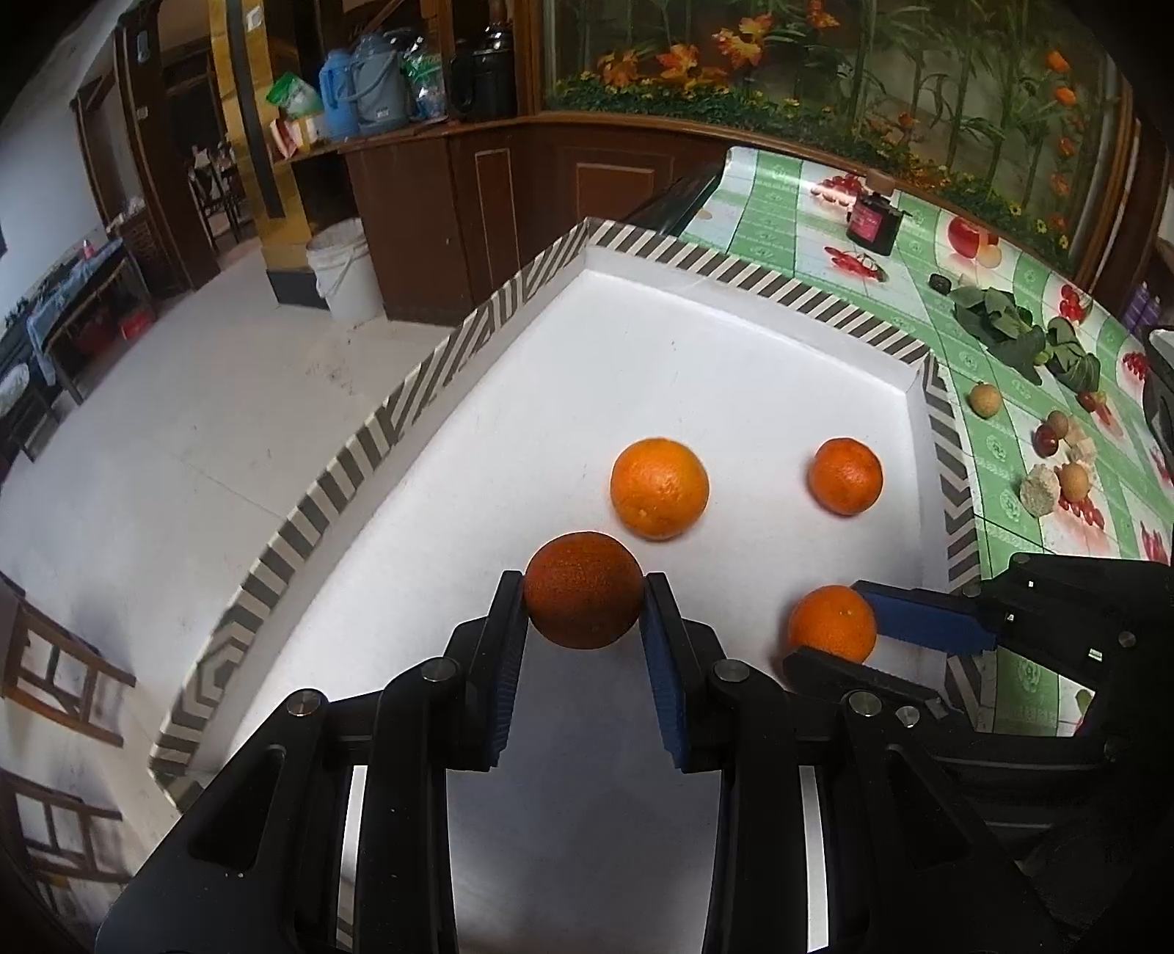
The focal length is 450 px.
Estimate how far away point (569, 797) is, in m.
0.110
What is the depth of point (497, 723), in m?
0.072
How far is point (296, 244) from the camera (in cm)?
146.9
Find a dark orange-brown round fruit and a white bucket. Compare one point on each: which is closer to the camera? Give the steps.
Dark orange-brown round fruit: at (585, 584), depth: about 10.6 cm
White bucket: at (336, 253), depth: about 134.9 cm
Depths: 10.6 < 134.9
Closer: dark orange-brown round fruit
